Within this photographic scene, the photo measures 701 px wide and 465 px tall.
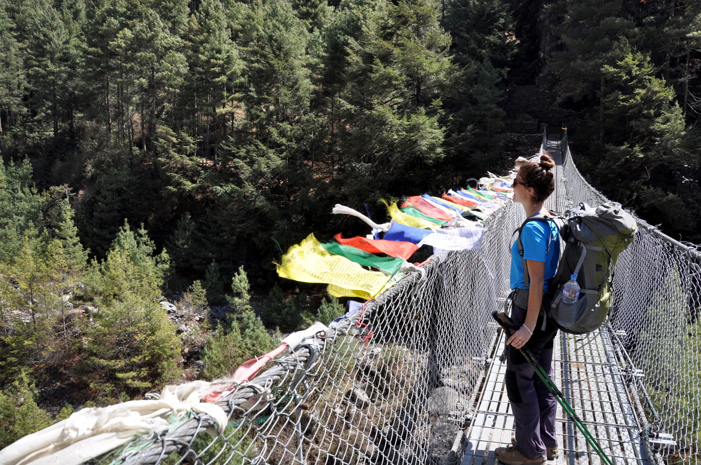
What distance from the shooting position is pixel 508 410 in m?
2.58

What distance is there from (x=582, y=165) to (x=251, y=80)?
15.7m

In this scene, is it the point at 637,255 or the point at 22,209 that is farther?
the point at 22,209

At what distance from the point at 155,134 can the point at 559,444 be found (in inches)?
1088

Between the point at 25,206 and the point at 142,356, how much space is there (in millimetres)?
15299

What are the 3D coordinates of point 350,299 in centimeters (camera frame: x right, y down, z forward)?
(1, 252, 1684)

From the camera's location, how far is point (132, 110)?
1132 inches

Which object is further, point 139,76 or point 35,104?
point 35,104

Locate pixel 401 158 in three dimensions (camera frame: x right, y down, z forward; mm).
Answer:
(1929, -2800, 16875)

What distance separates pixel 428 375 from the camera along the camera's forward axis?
244 cm

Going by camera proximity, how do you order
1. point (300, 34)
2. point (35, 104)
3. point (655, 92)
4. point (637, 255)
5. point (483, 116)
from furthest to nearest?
point (35, 104)
point (300, 34)
point (483, 116)
point (655, 92)
point (637, 255)

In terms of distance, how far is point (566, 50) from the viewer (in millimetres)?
23281

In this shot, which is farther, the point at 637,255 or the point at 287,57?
the point at 287,57

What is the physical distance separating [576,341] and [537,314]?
5.74 feet

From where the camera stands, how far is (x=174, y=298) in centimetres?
2164

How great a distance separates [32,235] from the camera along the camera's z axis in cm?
2402

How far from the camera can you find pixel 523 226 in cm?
194

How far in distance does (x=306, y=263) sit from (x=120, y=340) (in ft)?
60.0

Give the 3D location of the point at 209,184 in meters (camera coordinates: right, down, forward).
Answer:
(-6.98, -2.40, 22.05)

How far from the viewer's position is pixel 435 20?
17703 mm

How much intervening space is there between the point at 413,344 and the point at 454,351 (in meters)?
0.58

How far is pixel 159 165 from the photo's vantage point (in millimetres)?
25766

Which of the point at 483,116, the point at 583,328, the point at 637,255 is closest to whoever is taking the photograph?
the point at 583,328
